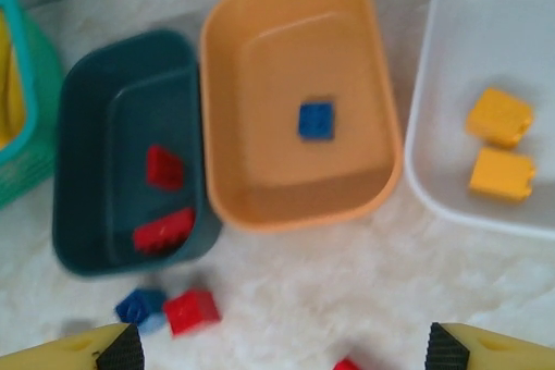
In this picture, the orange tub near <283, 48> is positioned, with respect to the white tub near <522, 15>, to the left.
best vertical move in the frame to get closer to the white tub near <522, 15>: up
